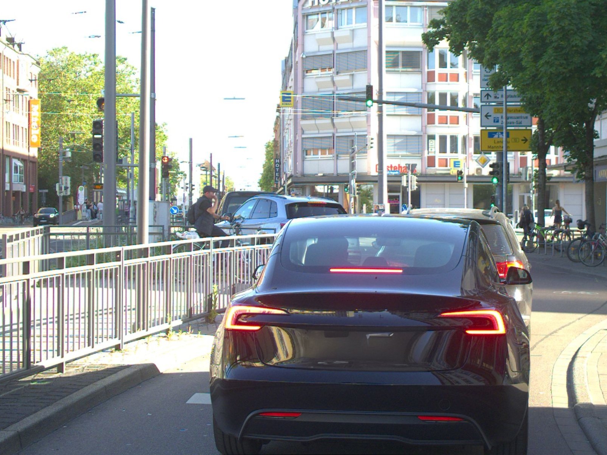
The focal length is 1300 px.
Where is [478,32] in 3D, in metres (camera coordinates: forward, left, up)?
(38.37, -5.17, 5.75)

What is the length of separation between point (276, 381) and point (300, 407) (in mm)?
193

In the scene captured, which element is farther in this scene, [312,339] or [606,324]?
[606,324]

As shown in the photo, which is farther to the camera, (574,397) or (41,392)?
(574,397)

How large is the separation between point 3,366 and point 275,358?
2868mm

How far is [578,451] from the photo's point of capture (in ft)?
26.7

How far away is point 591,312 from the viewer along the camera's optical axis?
59.3 feet

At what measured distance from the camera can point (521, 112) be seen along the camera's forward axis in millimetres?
48795

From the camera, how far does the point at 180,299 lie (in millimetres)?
13182

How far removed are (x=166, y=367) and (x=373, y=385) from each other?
471 centimetres

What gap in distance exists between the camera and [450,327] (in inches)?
267

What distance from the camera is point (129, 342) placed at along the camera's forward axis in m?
11.7

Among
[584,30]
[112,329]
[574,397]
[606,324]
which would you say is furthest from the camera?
[584,30]

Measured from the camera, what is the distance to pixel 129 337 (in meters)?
11.7

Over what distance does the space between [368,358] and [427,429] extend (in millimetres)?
488

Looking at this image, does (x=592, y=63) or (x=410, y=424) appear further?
(x=592, y=63)

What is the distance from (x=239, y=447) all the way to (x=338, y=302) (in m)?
0.99

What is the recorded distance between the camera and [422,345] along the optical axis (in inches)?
269

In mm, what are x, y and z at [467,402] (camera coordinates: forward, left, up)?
(6653, -841, -890)

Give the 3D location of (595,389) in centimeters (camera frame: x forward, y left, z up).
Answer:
(1070, -241, -133)

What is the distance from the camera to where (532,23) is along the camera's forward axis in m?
29.1

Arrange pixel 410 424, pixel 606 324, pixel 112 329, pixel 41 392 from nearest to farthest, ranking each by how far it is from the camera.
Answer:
pixel 410 424, pixel 41 392, pixel 112 329, pixel 606 324

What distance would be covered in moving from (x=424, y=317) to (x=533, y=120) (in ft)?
141
